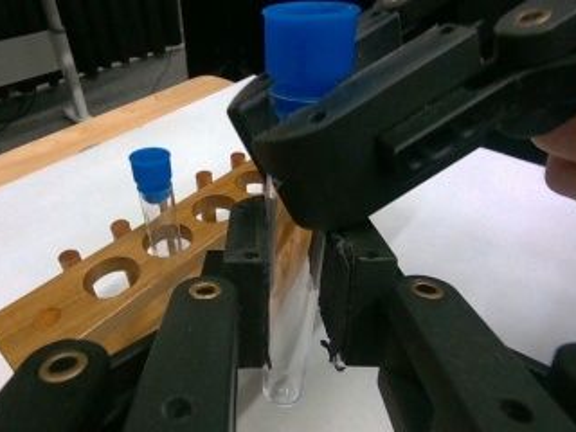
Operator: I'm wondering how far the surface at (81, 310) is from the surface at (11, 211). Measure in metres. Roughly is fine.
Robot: Approximately 0.23 metres.
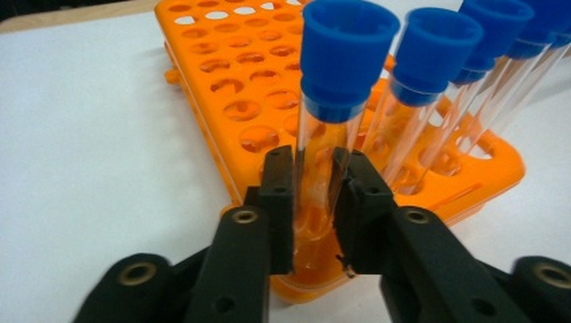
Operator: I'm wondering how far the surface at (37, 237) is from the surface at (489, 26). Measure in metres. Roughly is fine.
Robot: Approximately 0.21 metres.
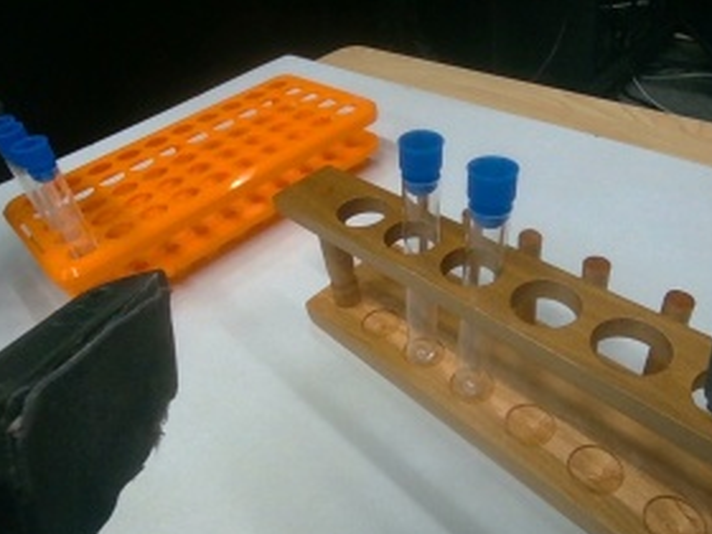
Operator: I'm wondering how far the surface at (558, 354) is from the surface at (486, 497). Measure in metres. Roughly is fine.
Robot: Approximately 0.09 metres.
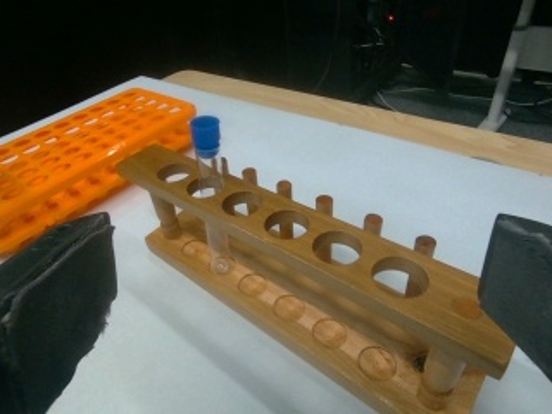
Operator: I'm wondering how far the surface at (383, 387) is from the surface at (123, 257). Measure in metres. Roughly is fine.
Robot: Approximately 0.22 metres.
